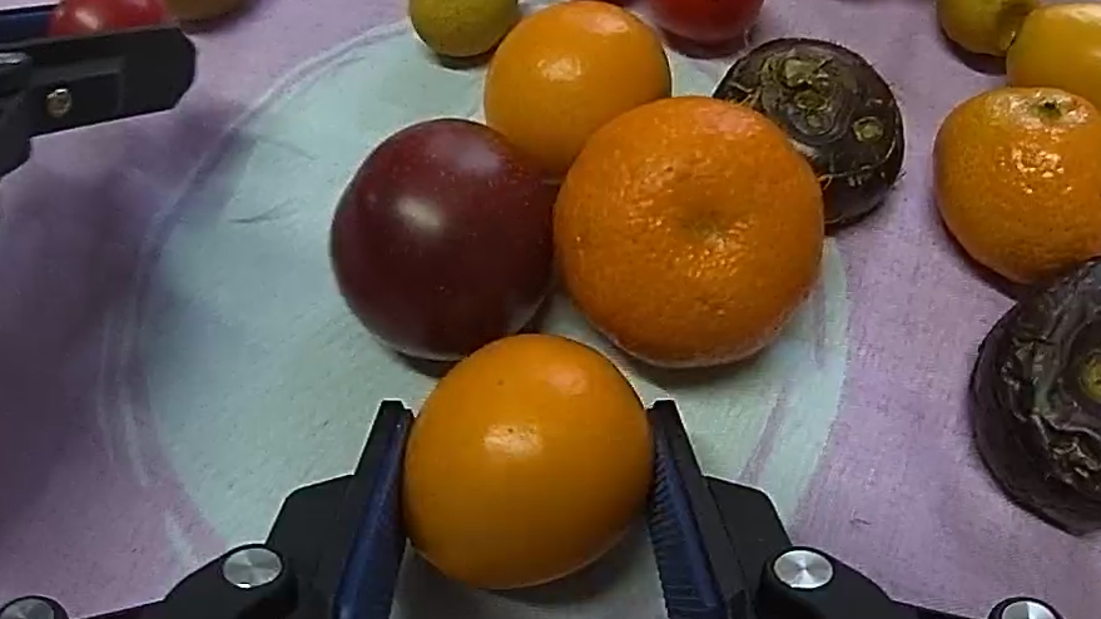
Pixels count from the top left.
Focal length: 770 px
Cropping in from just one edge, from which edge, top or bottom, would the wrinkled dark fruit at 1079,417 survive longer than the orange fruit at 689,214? Top
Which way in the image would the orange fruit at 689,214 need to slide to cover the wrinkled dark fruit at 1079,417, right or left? Right
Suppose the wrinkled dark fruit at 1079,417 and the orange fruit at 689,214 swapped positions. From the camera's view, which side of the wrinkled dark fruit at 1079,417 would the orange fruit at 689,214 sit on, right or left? Right
